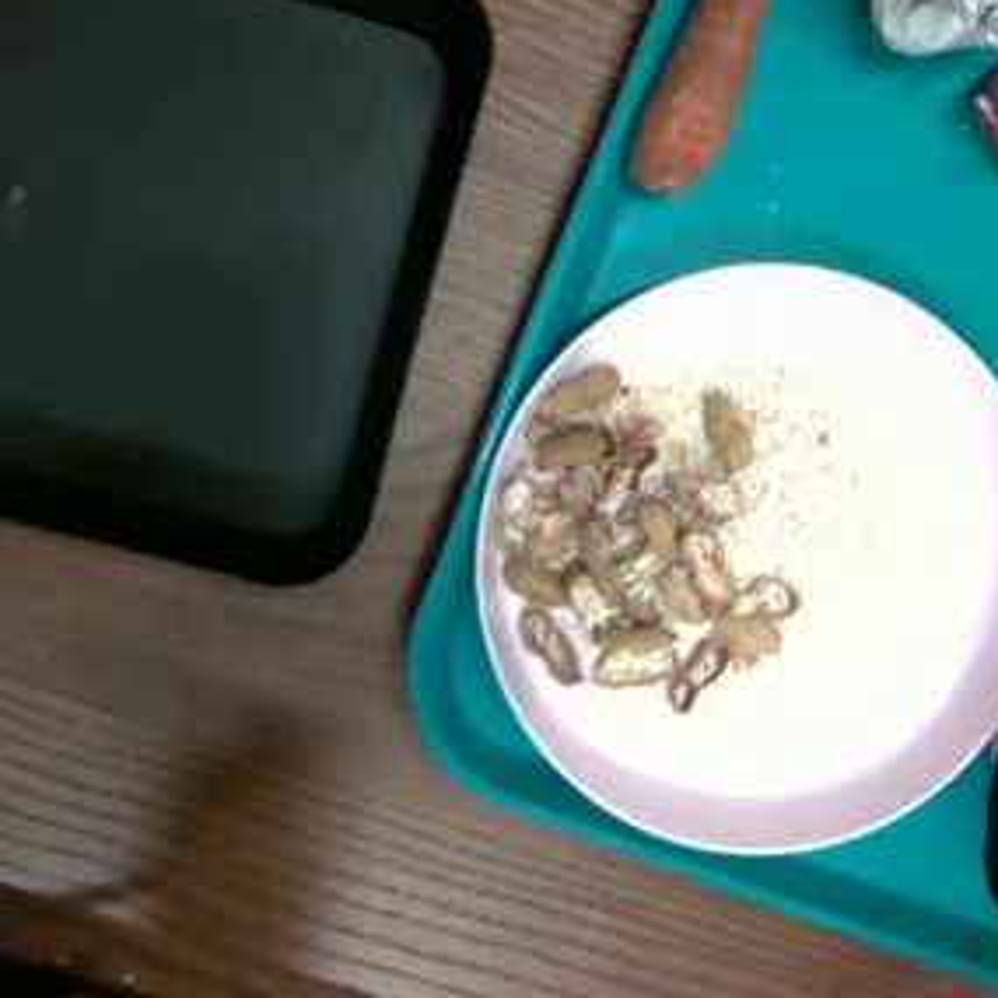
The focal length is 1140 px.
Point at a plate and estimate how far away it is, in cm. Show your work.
Pixel: (824, 737)
Opposite edges: (763, 267), (763, 852)
Size in pixels = 852 − 267 = 585 px
Actual size ≈ 18.7 cm
Depth = focal length × actual size ÷ size in pixels = 1140 × 18.7 ÷ 585 = 36.4 cm
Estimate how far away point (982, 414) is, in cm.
37.2
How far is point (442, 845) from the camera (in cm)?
36.9
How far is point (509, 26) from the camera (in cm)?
36.8
